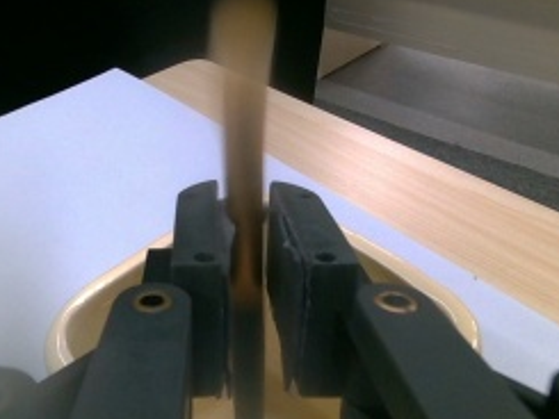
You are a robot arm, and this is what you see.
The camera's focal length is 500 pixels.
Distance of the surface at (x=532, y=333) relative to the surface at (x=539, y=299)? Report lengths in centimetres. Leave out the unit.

4.6

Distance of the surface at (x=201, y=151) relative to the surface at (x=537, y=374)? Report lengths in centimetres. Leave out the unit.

24.4

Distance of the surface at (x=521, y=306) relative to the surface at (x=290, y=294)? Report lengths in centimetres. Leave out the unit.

21.1

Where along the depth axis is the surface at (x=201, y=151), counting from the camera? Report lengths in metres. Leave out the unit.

0.369

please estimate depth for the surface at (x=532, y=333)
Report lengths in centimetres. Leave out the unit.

24.6

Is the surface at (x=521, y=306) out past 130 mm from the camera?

Yes

